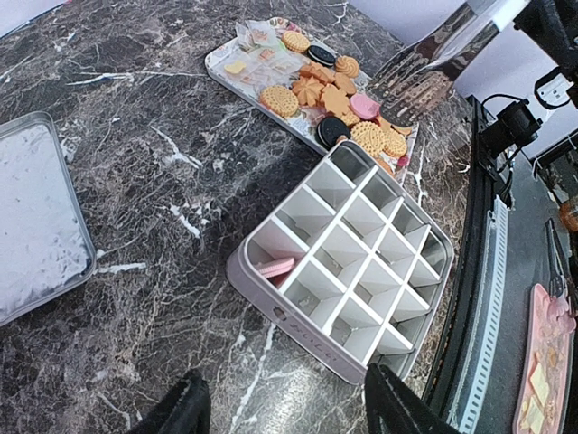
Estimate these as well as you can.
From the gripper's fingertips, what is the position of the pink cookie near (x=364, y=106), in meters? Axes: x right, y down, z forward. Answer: (0.111, -0.208, 0.305)
